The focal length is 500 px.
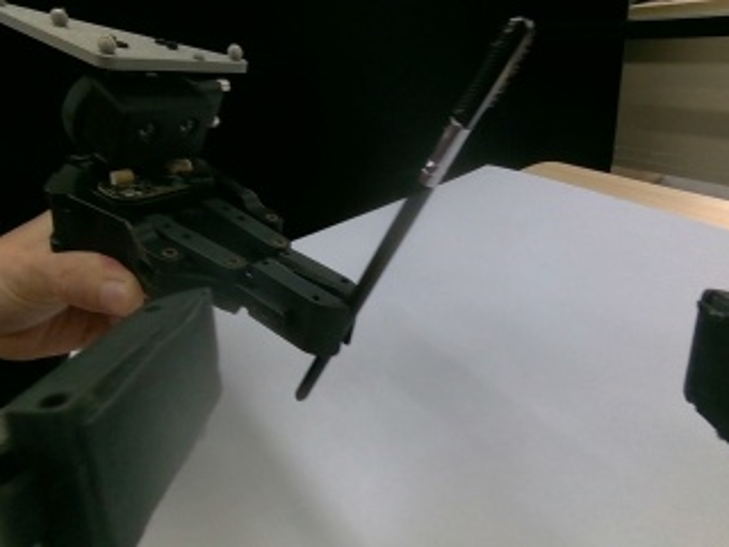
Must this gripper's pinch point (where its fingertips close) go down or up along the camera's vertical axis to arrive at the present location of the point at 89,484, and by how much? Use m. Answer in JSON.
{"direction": "down", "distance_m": 0.018}

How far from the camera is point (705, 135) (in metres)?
1.338

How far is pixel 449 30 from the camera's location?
100.8 centimetres

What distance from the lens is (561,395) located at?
26.7 cm

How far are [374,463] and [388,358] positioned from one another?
0.275ft

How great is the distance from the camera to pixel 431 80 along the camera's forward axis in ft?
3.348

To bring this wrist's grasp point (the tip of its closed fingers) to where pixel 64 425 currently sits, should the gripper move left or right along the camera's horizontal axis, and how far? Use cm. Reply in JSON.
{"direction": "left", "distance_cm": 5.2}

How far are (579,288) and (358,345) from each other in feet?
0.544

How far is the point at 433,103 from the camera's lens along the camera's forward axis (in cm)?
103.7

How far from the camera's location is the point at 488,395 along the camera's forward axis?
0.279 meters

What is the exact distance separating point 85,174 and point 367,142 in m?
0.832

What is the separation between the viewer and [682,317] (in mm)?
299

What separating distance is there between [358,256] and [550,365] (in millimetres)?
225

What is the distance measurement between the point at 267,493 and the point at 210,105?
0.617ft

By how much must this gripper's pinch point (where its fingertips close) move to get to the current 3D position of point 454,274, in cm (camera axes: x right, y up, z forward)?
(5.6, 0.5, 29.3)

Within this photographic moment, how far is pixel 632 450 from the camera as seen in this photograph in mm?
228

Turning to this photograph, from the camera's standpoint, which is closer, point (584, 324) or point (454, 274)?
point (584, 324)

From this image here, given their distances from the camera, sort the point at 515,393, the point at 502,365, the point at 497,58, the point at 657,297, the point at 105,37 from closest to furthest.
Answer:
the point at 497,58 < the point at 105,37 < the point at 515,393 < the point at 502,365 < the point at 657,297

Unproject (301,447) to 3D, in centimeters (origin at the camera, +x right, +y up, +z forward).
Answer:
(-3.4, -9.7, 27.8)

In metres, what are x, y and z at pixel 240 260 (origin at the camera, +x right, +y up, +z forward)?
(-0.045, 0.005, 0.187)

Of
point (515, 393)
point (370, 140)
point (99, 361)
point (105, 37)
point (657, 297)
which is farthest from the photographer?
point (370, 140)

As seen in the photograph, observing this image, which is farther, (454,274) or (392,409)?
(454,274)

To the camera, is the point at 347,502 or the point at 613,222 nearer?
the point at 347,502

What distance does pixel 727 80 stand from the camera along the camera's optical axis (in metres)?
1.236

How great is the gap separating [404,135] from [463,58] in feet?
0.705

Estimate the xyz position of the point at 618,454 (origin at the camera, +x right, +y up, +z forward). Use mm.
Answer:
(123, -87, 228)

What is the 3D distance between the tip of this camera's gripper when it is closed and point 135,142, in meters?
0.148
